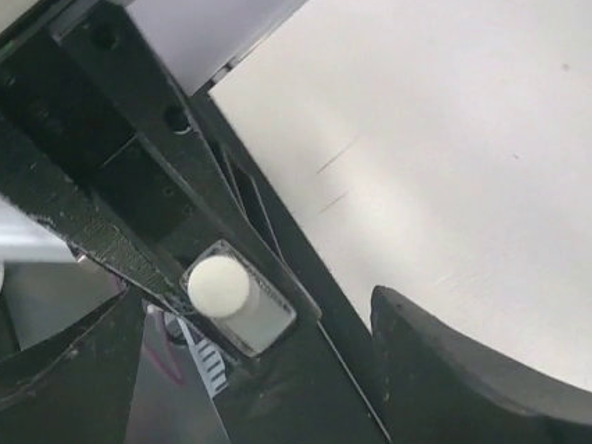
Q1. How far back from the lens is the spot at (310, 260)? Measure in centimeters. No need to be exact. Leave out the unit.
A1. 53

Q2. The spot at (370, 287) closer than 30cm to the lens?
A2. no

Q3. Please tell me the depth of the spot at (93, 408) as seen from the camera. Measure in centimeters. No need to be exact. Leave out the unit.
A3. 10

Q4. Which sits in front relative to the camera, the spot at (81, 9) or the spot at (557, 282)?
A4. spot at (81, 9)

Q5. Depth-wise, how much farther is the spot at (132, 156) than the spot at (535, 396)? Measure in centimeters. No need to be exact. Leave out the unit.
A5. 11

